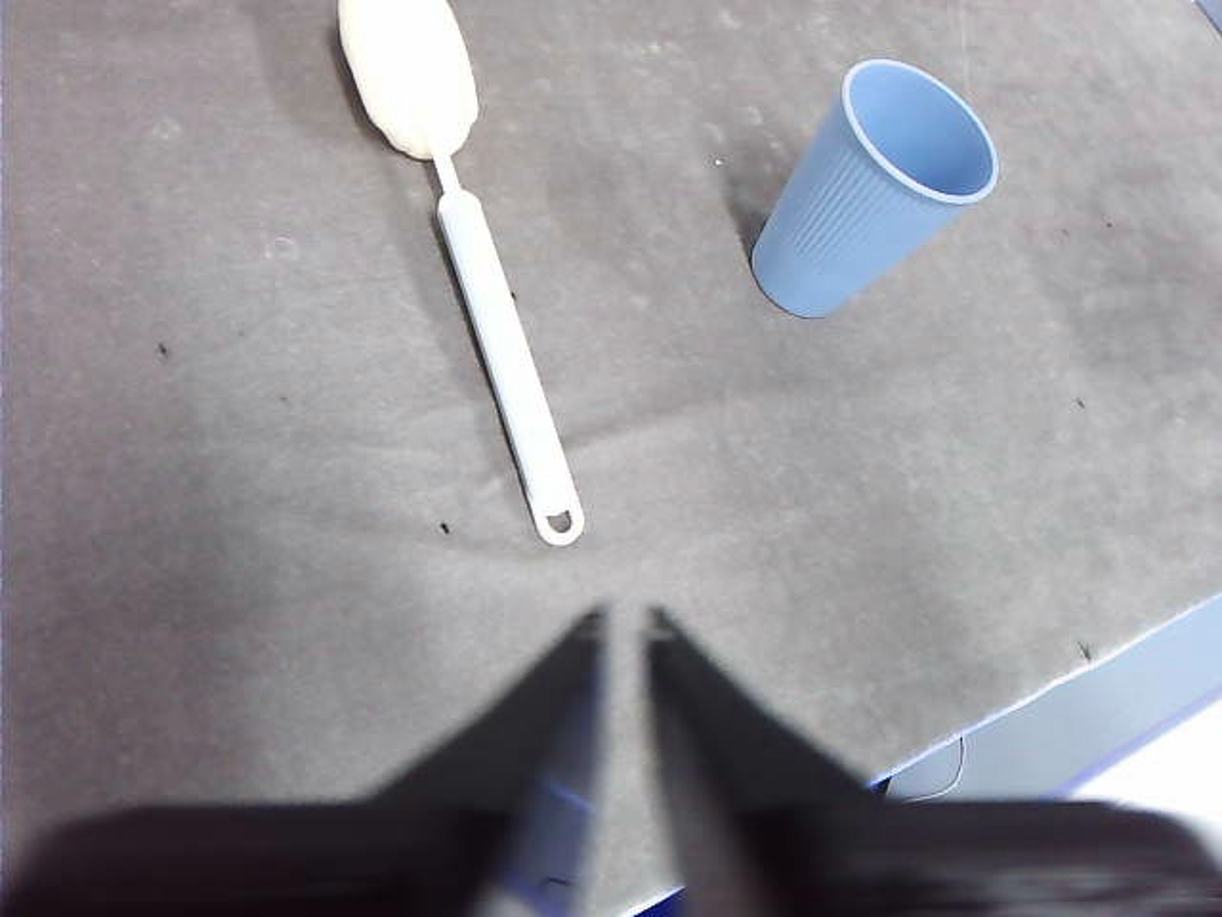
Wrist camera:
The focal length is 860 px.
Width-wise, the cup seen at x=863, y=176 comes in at 7 cm.
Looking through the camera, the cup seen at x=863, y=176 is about 37 cm away.
